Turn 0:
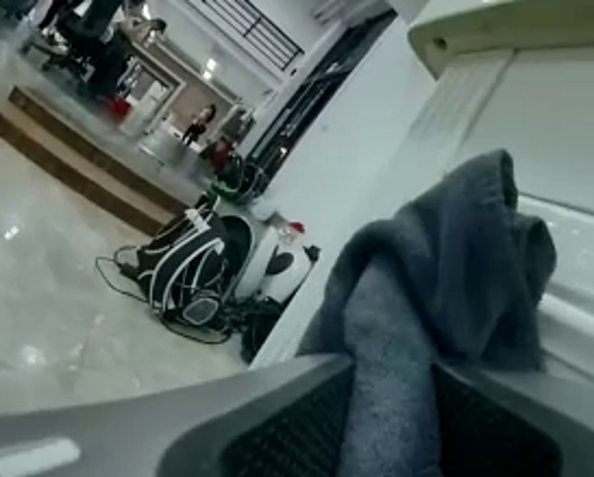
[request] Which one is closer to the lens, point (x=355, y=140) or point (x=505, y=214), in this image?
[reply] Point (x=505, y=214)
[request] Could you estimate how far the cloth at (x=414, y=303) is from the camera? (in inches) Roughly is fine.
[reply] Approximately 4 inches
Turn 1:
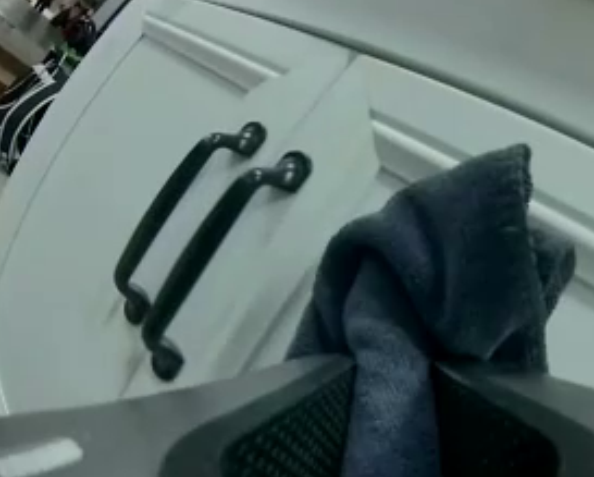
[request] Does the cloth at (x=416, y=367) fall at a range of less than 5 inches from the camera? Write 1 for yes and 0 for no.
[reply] 1
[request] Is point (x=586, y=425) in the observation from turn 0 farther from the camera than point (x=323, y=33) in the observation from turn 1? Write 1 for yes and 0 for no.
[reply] 0
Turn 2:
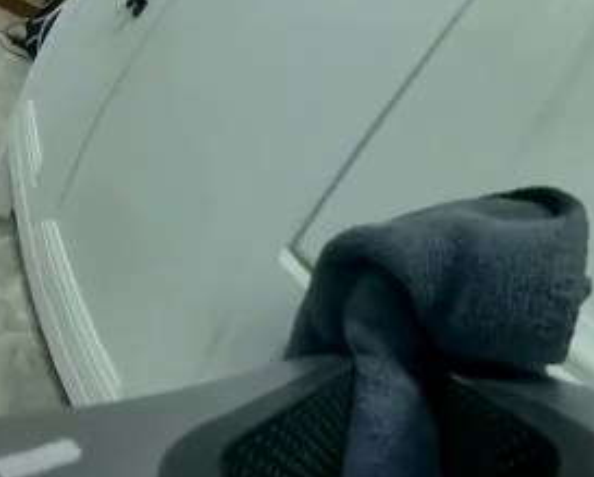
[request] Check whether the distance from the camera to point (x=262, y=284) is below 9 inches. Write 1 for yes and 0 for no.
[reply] 1
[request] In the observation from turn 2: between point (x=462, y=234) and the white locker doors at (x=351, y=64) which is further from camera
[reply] The white locker doors at (x=351, y=64)
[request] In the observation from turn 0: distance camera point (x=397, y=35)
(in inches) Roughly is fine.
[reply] Approximately 121 inches
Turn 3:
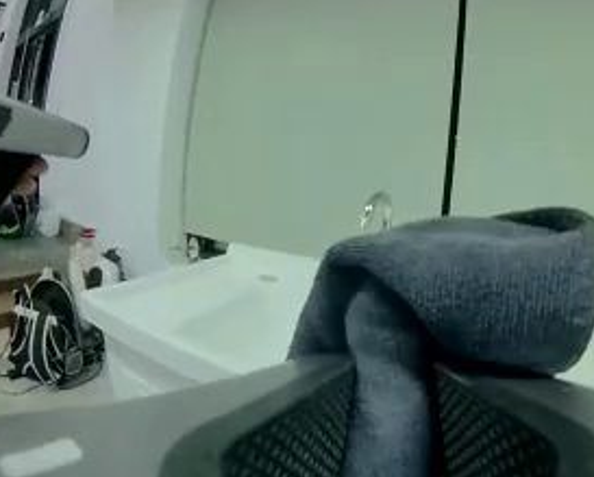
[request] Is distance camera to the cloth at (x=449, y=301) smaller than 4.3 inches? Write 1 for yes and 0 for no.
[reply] 1
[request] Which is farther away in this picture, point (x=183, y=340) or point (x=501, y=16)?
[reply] Point (x=501, y=16)
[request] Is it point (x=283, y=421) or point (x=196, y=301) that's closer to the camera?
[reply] Point (x=283, y=421)
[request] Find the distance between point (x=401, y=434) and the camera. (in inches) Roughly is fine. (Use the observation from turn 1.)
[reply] Approximately 4 inches
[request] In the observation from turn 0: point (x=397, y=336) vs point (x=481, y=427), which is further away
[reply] Point (x=397, y=336)
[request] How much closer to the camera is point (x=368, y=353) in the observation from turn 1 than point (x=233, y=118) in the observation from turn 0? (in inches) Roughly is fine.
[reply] 230 inches
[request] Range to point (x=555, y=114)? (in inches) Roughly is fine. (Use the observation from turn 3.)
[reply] Approximately 39 inches
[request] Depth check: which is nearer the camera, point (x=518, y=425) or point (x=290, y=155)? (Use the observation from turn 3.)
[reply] Point (x=518, y=425)
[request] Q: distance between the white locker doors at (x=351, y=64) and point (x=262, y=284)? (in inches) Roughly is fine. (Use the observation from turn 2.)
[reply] Approximately 4 inches
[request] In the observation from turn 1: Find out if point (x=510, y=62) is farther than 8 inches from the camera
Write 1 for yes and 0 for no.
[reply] 0
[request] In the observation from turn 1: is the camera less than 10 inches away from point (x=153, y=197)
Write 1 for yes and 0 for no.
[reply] 1
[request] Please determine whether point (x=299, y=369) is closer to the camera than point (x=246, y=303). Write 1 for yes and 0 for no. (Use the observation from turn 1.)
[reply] 1
